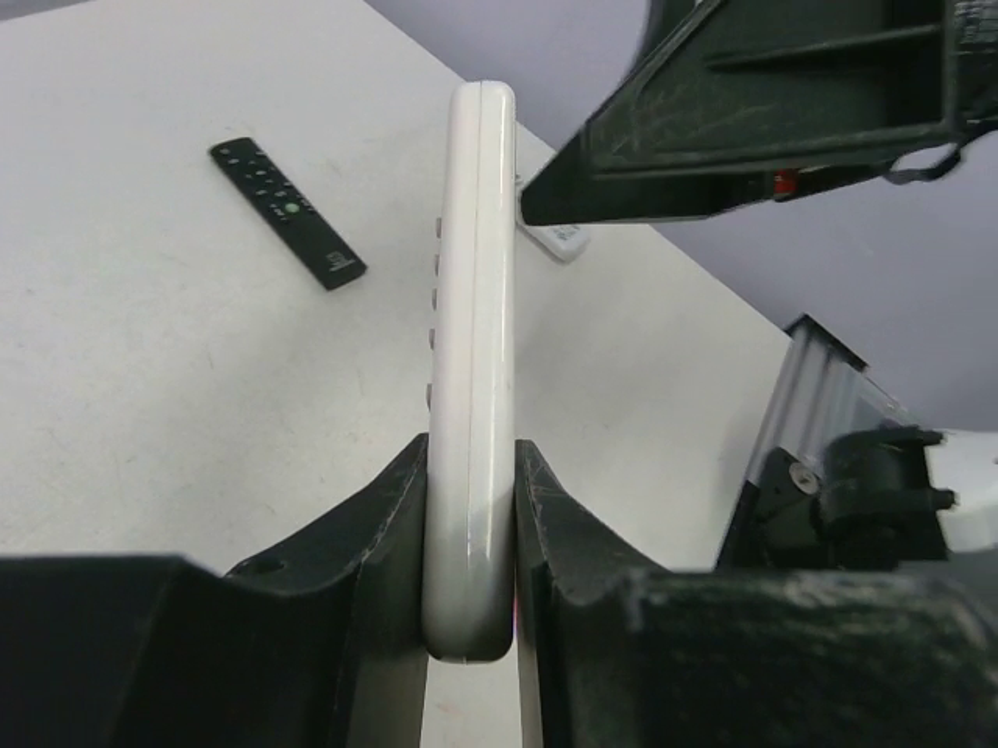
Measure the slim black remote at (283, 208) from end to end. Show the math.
Physical size ≈ 15.3 cm
Opposite edges: (224, 142), (350, 281)
Apparent size = sqrt((350 - 224)^2 + (281 - 142)^2) = 188 px
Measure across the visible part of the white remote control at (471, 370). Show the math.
Physical size ≈ 1.6 cm
Opposite edges: (434, 370), (514, 372)
Apparent size = sqrt((514 - 434)^2 + (372 - 370)^2) = 80 px
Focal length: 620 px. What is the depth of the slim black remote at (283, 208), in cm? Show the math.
Depth = focal length * physical size / apparent size = 620 * 15.3 / 188 = 50.5 cm
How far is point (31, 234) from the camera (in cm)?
39.6
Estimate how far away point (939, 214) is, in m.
0.555
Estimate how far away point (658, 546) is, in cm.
46.4
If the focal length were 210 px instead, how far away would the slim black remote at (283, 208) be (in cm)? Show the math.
Depth = focal length * physical size / apparent size = 210 * 15.3 / 188 = 17.1 cm
